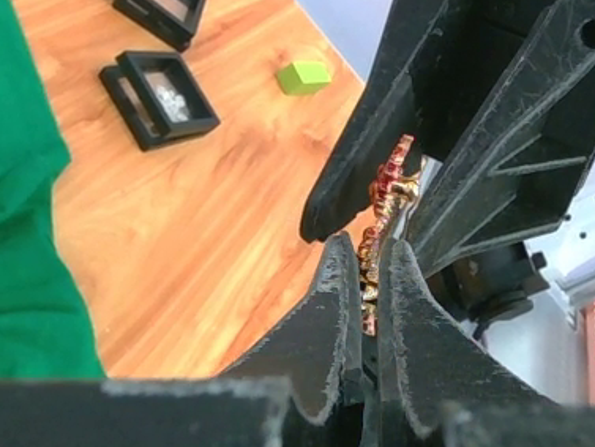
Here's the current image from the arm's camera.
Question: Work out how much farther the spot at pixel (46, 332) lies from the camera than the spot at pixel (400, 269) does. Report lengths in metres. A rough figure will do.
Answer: 0.27

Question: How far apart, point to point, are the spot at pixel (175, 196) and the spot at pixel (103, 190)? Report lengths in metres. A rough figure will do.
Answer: 0.06

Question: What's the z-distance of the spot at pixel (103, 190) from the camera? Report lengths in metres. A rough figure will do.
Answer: 0.47

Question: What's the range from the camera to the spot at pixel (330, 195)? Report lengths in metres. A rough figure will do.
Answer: 0.17

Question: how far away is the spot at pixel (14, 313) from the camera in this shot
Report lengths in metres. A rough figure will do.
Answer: 0.38

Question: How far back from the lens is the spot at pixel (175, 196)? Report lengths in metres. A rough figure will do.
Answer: 0.52

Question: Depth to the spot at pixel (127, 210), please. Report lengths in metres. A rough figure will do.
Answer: 0.48

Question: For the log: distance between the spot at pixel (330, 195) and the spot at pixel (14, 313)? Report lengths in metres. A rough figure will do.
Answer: 0.27

